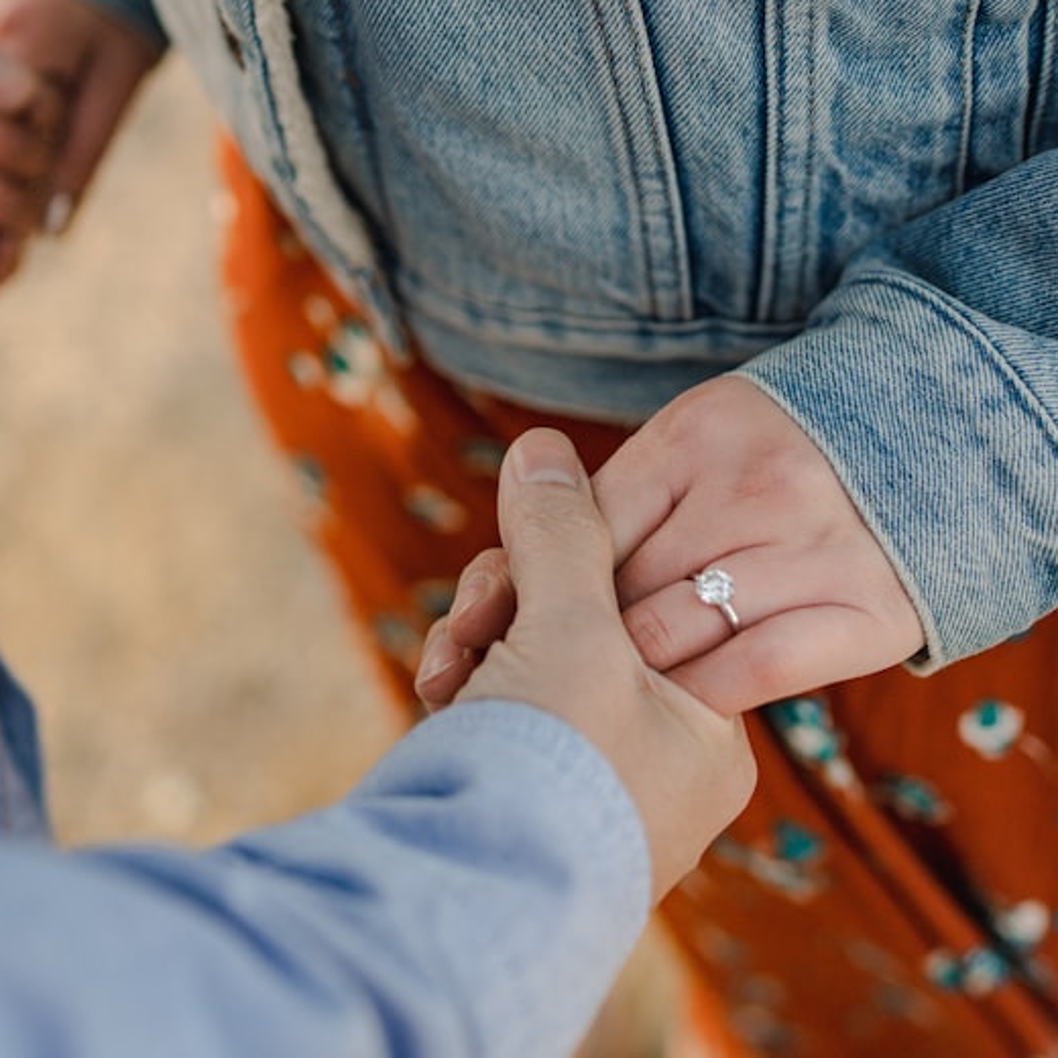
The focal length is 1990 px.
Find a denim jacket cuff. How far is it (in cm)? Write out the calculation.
Position in the image: (936, 468)
Edges: (831, 298), (1050, 611)
Size in the image = √((1050 − 831)² + (611 − 298)²) = 382 px
Actual size ≈ 11.0 cm
Depth = focal length × actual size ÷ size in the image = 1990 × 11.0 ÷ 382 = 57.3 cm
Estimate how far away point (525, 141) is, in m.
0.62
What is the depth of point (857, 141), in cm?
60.2
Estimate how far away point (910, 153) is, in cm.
60.8
